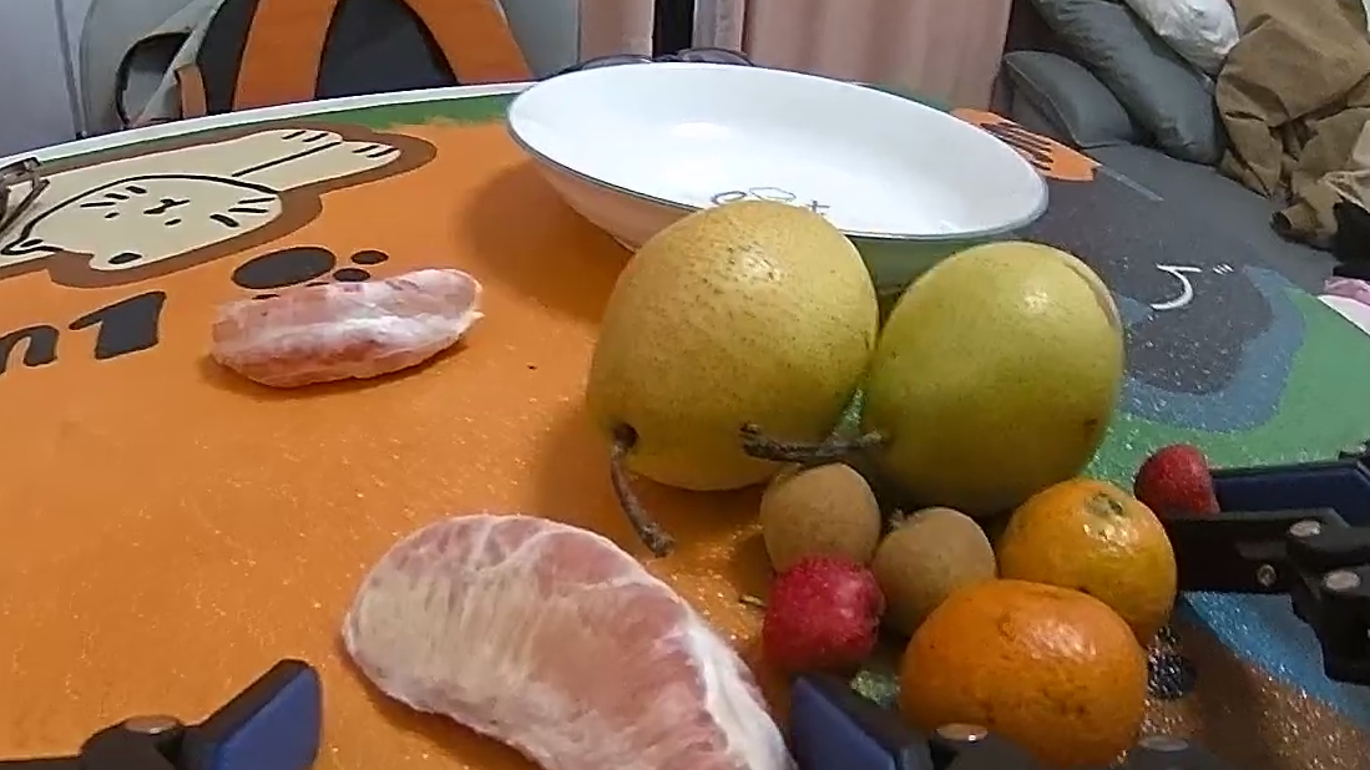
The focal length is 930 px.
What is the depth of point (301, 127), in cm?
44.2
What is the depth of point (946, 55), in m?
1.75
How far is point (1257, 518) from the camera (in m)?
0.16
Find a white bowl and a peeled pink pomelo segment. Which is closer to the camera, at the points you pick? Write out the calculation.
White bowl: at (642, 147), depth ≈ 36.9 cm
Peeled pink pomelo segment: at (524, 631), depth ≈ 15.5 cm
Comparison: 15.5 < 36.9
Closer: peeled pink pomelo segment
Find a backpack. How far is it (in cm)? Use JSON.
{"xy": [330, 29], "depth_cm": 69.6}
